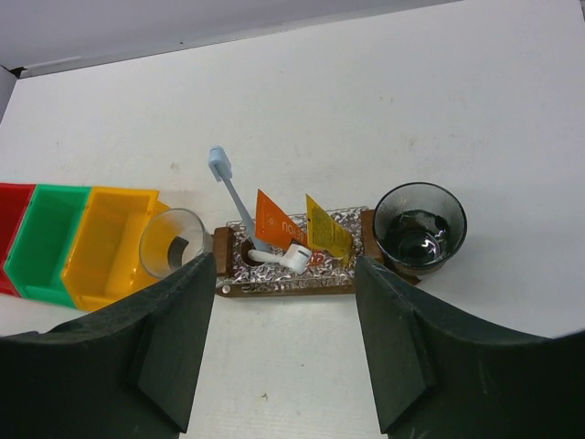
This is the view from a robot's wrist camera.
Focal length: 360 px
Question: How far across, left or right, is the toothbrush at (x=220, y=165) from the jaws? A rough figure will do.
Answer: Around 0.06 meters left.

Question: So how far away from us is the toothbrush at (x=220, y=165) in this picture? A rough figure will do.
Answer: 0.32 meters.

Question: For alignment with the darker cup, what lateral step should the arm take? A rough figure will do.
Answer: About 0.14 meters right, I think.

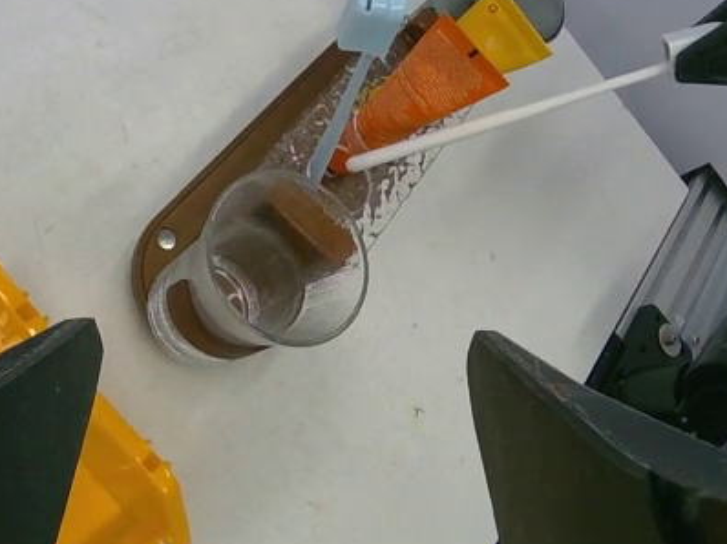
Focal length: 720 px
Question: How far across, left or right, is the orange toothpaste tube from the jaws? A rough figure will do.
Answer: Around 0.07 meters right.

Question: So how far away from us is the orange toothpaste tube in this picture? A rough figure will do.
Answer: 0.36 meters.

